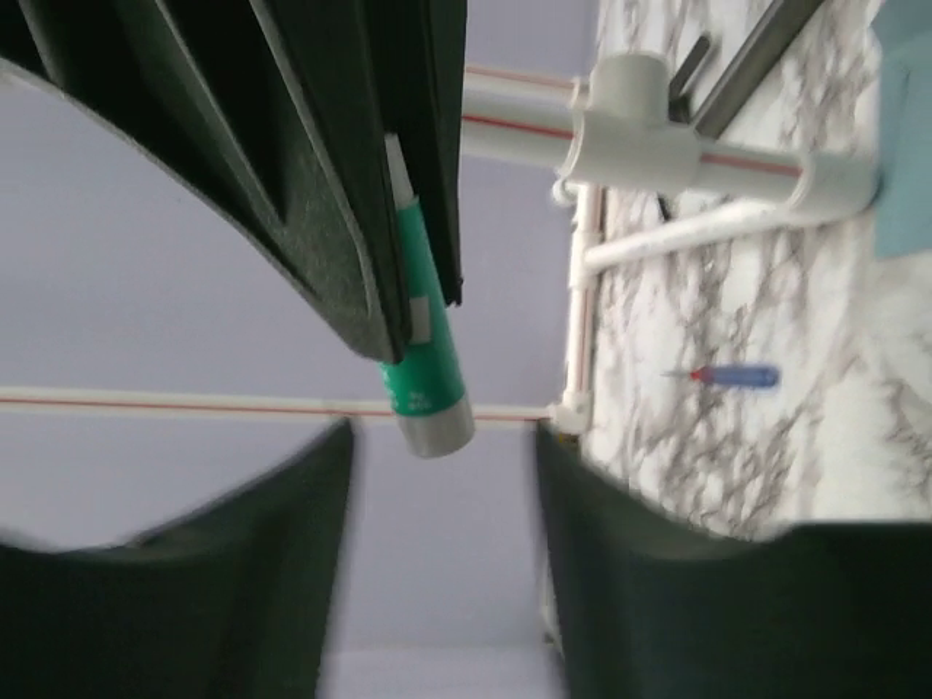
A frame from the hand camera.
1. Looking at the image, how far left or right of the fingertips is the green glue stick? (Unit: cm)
left: 0.3 centimeters
